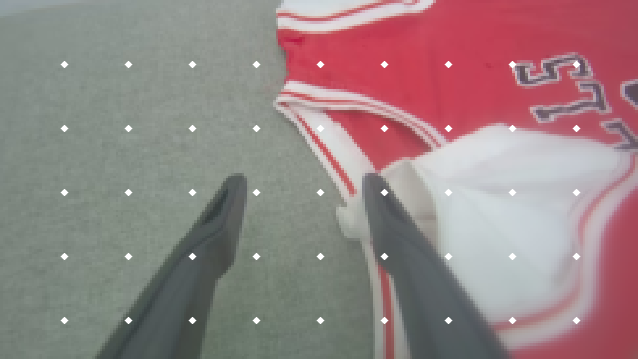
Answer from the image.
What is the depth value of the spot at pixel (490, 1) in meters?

about 0.25 m

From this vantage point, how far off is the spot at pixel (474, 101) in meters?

about 0.19 m

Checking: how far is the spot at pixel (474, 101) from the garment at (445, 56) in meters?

about 0.04 m

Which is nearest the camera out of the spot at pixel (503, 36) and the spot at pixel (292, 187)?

the spot at pixel (292, 187)

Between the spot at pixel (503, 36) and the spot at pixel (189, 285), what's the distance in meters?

about 0.27 m

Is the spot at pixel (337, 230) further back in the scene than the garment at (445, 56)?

no

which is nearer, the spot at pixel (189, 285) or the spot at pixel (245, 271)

the spot at pixel (189, 285)

